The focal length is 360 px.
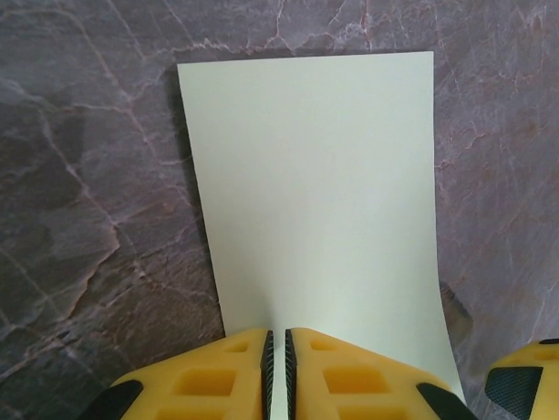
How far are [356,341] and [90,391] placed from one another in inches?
3.10

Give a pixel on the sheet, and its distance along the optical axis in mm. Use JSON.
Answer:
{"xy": [315, 192], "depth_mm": 98}

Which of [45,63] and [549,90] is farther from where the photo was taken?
[549,90]

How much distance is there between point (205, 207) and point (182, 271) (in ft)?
0.048

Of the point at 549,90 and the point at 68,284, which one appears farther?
the point at 549,90

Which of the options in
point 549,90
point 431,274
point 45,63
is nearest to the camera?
point 45,63

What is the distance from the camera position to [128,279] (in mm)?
71

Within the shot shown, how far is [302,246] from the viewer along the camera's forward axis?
0.320 feet

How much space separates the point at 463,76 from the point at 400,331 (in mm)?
101

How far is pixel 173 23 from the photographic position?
0.230ft

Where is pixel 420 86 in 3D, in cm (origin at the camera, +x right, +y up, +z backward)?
(4.8, 4.2, -12.2)

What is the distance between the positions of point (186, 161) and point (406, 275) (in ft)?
0.303

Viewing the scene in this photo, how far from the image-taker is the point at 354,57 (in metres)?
0.101

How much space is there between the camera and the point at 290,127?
0.090 metres

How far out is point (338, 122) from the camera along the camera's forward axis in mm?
100

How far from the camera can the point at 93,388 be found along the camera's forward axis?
2.73 inches

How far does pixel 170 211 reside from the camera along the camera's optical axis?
0.074 metres

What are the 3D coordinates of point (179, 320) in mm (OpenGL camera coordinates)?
(-22, -25, -79)
